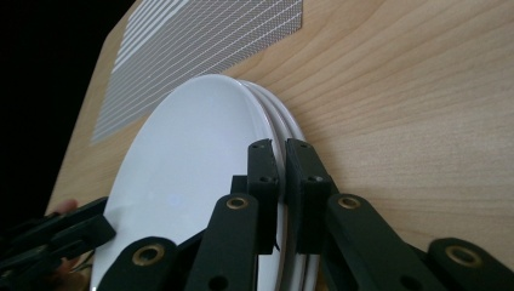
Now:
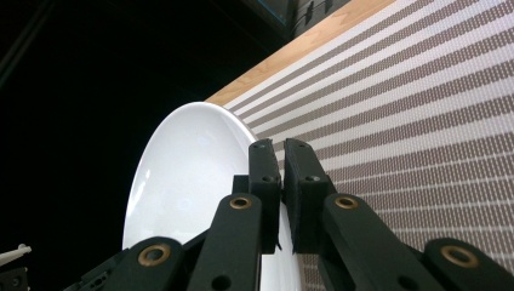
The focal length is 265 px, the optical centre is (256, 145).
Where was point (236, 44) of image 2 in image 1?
out of view
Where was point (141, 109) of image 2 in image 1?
[91, 49]
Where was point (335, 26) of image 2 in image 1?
out of view
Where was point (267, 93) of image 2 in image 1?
out of view
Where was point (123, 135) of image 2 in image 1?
[74, 72]
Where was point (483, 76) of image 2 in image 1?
out of view
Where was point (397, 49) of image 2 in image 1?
out of view
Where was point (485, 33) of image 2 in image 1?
out of view
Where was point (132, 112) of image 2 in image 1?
[83, 50]
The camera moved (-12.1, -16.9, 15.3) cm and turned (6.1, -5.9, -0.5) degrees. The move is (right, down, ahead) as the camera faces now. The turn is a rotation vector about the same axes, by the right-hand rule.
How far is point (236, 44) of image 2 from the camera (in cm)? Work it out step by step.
Same point in image 1: out of view, so can't triangulate
Estimated depth ~ 131.3 cm
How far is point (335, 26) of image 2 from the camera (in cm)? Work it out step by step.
Same point in image 1: out of view, so can't triangulate
Estimated depth ~ 29.1 cm
